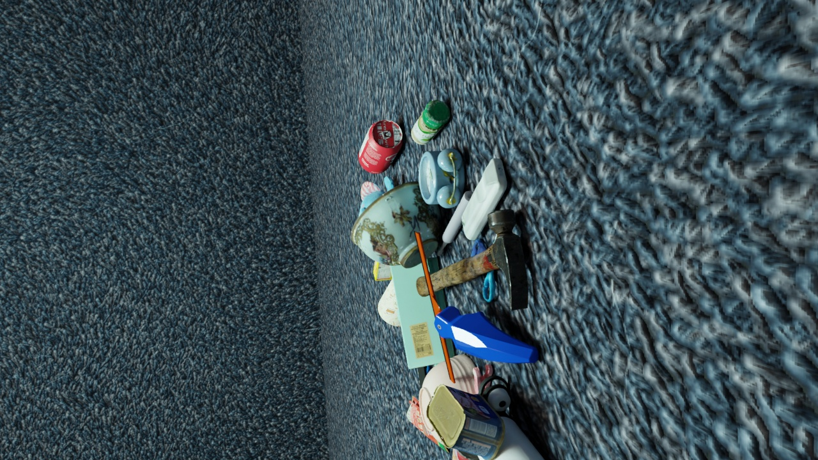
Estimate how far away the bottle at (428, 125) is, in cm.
96.0
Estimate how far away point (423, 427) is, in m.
1.069
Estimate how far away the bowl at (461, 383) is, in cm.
91.9
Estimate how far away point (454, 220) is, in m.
0.909
